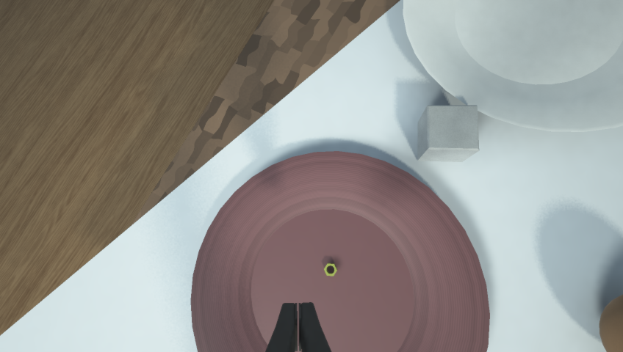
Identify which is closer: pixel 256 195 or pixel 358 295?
pixel 358 295

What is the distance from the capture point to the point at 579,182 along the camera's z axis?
0.217 metres

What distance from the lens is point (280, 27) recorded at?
0.293 metres

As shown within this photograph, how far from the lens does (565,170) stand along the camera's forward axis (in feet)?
0.723

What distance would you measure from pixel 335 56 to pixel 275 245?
19.5cm

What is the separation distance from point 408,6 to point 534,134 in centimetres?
15.7

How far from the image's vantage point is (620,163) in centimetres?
21.5

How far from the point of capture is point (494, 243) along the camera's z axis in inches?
8.58

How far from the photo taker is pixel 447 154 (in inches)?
8.46

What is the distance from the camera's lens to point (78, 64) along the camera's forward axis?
115.0 cm

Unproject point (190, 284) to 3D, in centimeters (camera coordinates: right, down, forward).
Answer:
(-11.2, 10.1, 25.0)

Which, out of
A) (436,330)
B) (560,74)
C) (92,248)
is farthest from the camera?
(92,248)

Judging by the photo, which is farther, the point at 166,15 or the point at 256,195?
the point at 166,15

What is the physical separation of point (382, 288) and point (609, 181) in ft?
0.651

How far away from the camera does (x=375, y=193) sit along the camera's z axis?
0.230m

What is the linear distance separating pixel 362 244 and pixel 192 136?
0.202 meters

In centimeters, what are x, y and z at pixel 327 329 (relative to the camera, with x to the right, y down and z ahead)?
(1.3, 12.6, 22.1)
